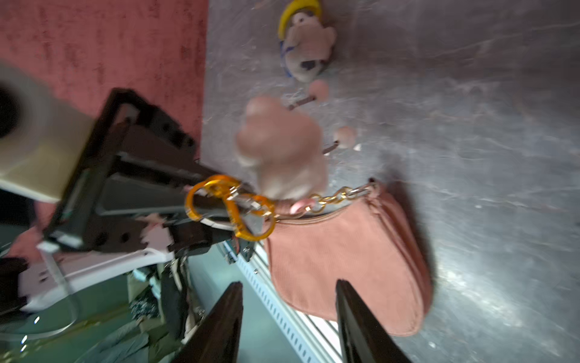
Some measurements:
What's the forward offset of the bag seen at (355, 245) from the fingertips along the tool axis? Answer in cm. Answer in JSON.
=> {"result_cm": 13.1}
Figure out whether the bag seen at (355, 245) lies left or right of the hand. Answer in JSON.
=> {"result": "right"}
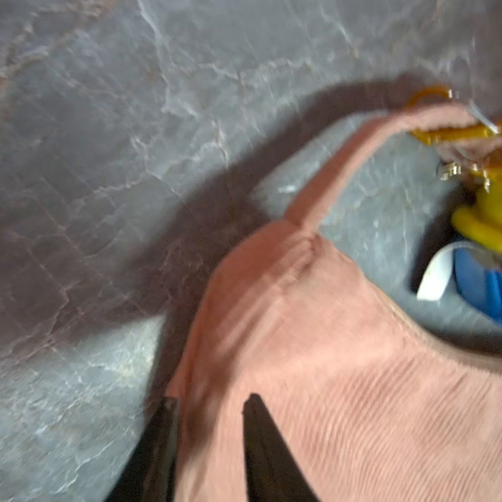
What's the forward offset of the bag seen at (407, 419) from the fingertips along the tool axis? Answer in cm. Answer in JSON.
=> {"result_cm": 2.6}
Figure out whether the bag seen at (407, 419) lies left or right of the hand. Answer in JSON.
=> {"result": "right"}
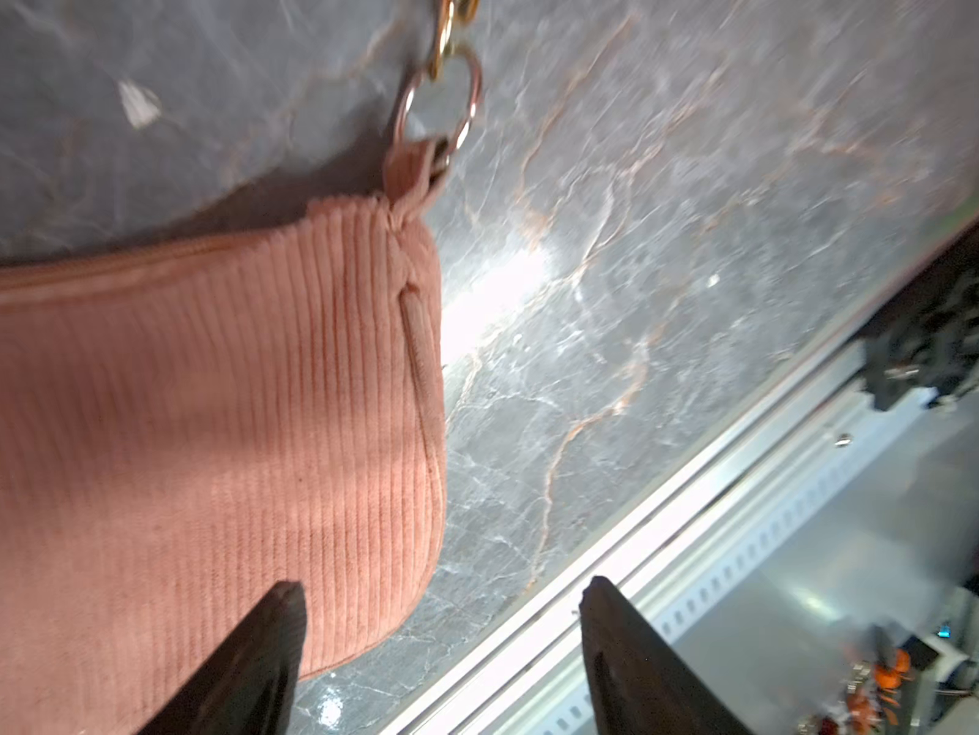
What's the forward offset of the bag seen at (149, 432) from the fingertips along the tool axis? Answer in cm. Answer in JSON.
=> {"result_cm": 2.7}
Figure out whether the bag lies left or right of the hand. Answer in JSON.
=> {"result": "left"}
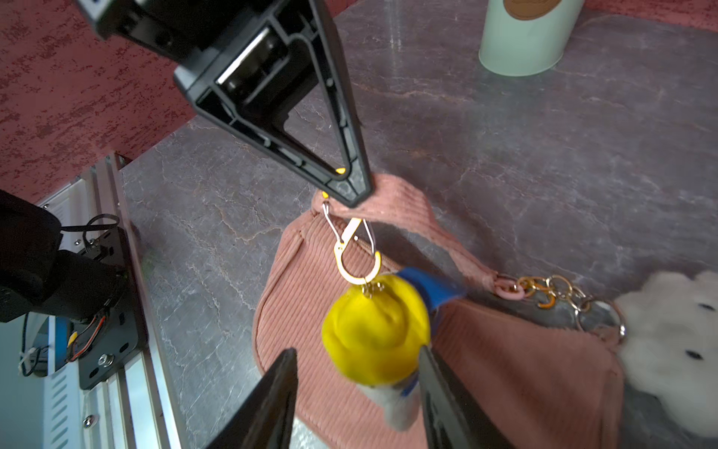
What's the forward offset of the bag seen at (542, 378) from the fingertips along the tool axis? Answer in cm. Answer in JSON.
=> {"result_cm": 4.4}
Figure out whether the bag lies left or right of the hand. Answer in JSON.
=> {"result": "right"}
